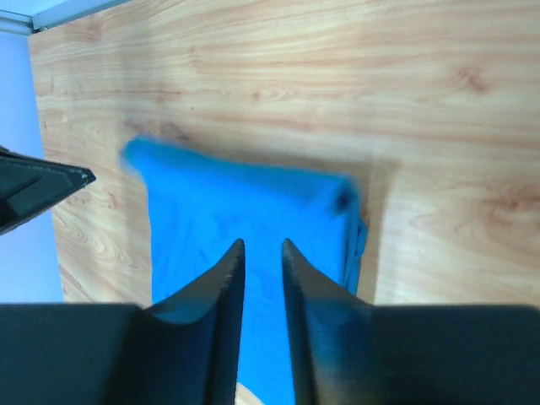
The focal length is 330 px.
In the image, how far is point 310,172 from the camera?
22.0 cm

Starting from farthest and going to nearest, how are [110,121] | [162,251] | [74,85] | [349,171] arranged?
[74,85], [110,121], [162,251], [349,171]

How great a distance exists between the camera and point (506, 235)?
0.546 ft

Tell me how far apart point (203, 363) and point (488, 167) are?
171 millimetres

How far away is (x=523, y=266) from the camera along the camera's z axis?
164 millimetres

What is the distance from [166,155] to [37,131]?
505 millimetres

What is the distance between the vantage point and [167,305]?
0.248 ft

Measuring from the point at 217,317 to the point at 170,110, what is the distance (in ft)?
0.976

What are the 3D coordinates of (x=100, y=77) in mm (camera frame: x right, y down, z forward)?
(-215, -161, 421)

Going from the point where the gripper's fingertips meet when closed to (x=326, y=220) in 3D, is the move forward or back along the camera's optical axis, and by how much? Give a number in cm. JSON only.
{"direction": "forward", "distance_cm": 5.1}

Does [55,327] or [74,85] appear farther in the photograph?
[74,85]

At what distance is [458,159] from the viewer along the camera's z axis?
0.574 ft

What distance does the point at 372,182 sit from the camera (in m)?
0.209

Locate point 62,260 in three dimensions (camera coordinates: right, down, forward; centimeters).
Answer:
(-41.9, 12.2, 66.6)

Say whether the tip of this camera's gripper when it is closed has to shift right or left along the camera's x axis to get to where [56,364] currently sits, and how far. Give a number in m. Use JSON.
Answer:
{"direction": "left", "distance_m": 0.019}

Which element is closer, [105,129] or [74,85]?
[105,129]

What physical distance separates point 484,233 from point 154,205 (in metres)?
0.298

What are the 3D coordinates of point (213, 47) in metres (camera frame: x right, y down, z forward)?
(-0.046, -0.133, 0.281)

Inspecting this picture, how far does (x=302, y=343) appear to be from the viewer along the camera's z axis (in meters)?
0.092

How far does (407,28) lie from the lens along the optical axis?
180 mm

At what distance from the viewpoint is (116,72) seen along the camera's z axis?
1.290 ft

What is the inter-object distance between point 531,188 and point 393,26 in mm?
113

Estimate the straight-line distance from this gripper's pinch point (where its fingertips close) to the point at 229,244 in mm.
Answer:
135

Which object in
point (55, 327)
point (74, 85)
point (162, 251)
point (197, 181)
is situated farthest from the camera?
point (74, 85)

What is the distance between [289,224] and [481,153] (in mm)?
118

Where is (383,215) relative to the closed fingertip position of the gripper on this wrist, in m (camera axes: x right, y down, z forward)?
(0.076, -0.011, 0.059)
